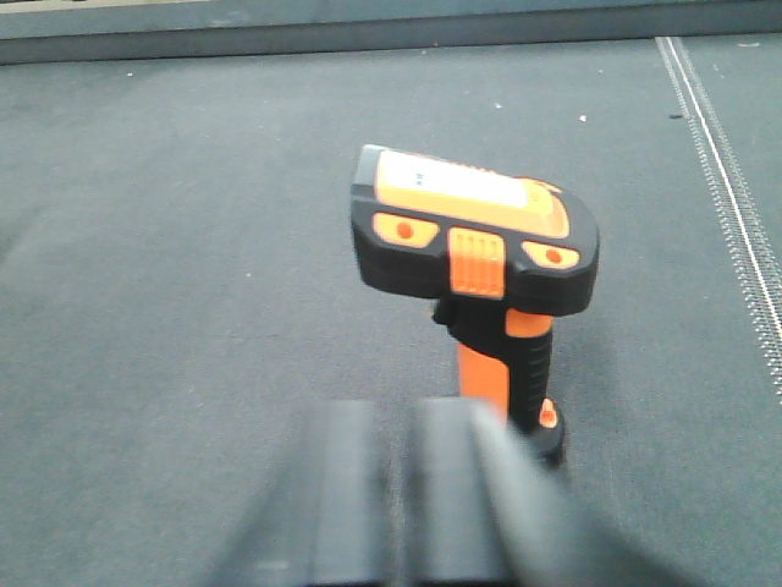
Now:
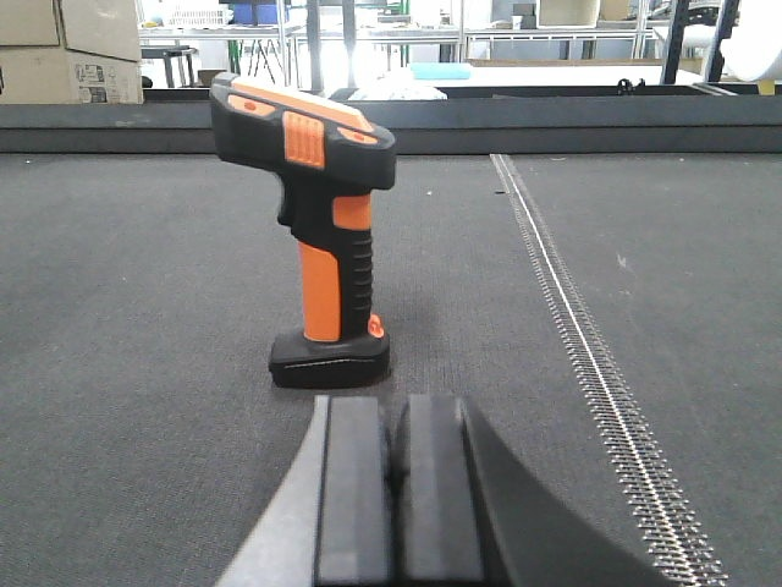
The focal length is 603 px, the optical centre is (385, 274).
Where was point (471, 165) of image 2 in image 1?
[632, 61]
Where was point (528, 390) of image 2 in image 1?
[743, 504]
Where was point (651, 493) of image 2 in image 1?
out of view
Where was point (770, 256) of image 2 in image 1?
out of view
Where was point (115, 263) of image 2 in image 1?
[236, 247]
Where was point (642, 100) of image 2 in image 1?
out of view
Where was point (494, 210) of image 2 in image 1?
[669, 150]
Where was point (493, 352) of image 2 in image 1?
[690, 427]
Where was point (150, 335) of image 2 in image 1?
[285, 372]
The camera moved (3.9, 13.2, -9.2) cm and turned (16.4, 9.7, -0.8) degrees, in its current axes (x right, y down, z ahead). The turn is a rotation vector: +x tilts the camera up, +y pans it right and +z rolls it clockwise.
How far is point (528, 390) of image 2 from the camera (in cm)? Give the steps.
Match in image 1: (743, 504)
Lens distortion: small
With the camera's turn undone = (743, 504) rotated by (-16.4, -9.7, 0.8) degrees = (656, 705)
Parallax in y = 705 - 390 = 315 px
Pixels from centre = 705 - 274 = 431 px
Depth = (focal length * move down - pixels from centre * move ahead) / parallax = (603 * 13.2 - 431 * (-9.2)) / 315 = (7959.6 - (-3965.2)) / 315 = 11924.8 / 315 = 37.9 cm
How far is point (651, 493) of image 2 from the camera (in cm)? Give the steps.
Match in image 1: out of view, so can't triangulate
Depth ~ 30.1 cm
